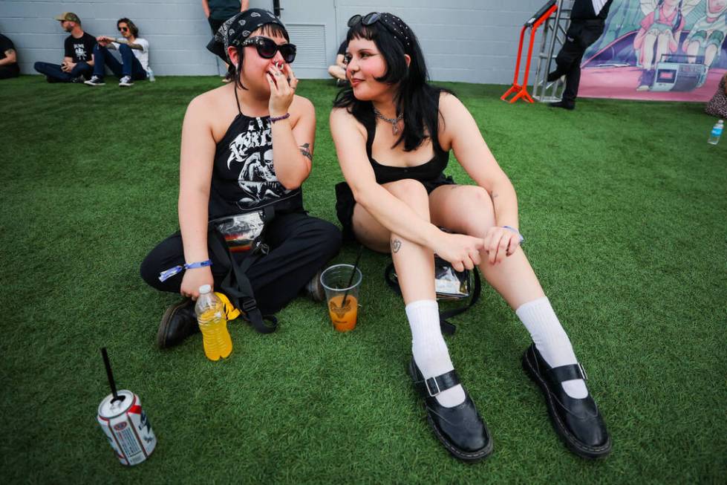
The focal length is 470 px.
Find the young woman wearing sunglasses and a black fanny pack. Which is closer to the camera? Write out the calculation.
Young woman wearing sunglasses: at (423, 202), depth ≈ 115.5 cm
Black fanny pack: at (235, 243), depth ≈ 128.3 cm
Comparison: 115.5 < 128.3
Answer: young woman wearing sunglasses
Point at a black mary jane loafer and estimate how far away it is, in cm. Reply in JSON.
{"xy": [567, 408], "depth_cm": 93.8}
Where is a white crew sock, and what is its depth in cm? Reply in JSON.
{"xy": [431, 347], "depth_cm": 96.7}
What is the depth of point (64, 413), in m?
0.964
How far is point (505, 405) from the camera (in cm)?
100.3
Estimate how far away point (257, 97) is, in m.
1.219
